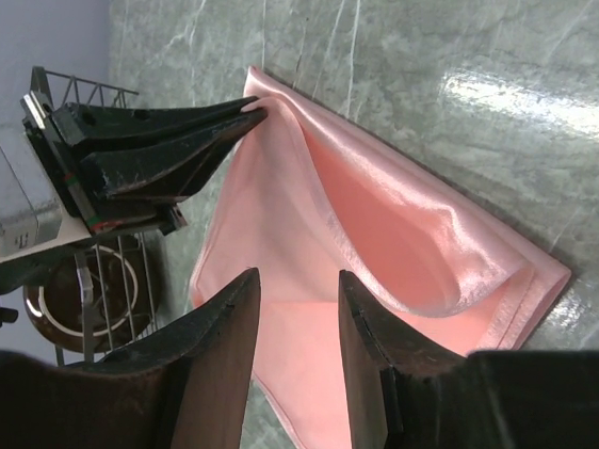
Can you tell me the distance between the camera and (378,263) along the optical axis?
22.9cm

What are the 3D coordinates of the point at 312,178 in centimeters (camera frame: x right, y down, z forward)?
(0.8, -2.8, 26.0)

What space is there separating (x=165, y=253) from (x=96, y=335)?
12.3 centimetres

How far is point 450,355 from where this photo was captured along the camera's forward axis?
0.07m

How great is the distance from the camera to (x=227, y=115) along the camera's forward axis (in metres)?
0.27

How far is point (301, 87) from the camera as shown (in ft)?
0.91

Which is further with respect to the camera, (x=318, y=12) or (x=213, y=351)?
(x=318, y=12)

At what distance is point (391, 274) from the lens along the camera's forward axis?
8.78 inches

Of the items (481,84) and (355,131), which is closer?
(481,84)

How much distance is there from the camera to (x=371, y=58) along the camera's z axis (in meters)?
0.23

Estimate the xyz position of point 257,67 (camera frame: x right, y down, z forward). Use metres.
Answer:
(-0.032, -0.119, 0.318)

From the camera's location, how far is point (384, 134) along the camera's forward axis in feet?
0.73

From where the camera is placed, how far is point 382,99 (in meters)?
0.22

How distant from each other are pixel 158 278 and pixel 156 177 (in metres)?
0.34

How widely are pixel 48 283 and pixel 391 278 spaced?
446mm

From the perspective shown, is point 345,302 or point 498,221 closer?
point 345,302

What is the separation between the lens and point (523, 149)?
0.544 ft

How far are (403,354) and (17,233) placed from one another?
0.15 metres

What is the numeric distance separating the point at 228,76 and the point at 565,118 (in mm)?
273

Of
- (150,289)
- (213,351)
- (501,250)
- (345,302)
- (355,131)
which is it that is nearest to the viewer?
(213,351)

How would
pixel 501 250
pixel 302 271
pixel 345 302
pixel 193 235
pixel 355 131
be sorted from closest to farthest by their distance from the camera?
pixel 345 302 → pixel 501 250 → pixel 355 131 → pixel 302 271 → pixel 193 235

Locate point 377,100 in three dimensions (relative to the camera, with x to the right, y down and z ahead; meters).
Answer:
(0.042, -0.067, 0.225)

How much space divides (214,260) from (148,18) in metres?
0.31
